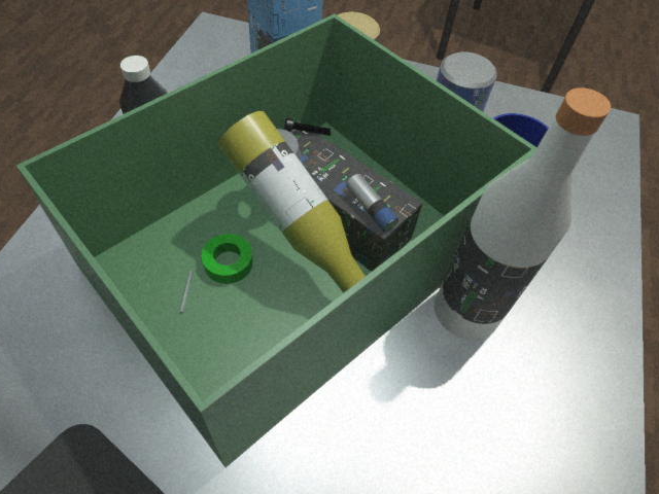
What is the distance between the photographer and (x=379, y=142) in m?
0.708

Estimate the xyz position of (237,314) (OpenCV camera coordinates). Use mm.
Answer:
(-104, 76, 590)

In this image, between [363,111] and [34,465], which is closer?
[34,465]

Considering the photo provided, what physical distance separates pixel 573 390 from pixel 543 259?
0.605 feet

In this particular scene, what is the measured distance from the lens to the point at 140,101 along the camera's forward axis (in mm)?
599

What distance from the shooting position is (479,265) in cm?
49.2

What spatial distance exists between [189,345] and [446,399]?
10.91 inches

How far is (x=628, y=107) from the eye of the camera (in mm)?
1814

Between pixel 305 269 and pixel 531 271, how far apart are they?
258mm

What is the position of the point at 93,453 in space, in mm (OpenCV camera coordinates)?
(-223, 195, 489)

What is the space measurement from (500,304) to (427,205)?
0.209 meters

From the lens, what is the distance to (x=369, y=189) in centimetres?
57.8

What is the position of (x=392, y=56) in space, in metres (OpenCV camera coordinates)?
(0.072, -0.217, 0.603)

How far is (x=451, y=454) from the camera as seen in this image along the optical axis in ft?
1.711

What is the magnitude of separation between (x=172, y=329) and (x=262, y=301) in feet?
0.340

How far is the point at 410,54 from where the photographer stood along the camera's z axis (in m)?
1.920

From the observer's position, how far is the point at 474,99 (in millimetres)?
695

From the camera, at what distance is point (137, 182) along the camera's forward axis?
591 mm

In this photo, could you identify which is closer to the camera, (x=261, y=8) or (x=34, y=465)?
(x=34, y=465)

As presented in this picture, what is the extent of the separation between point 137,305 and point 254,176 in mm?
204
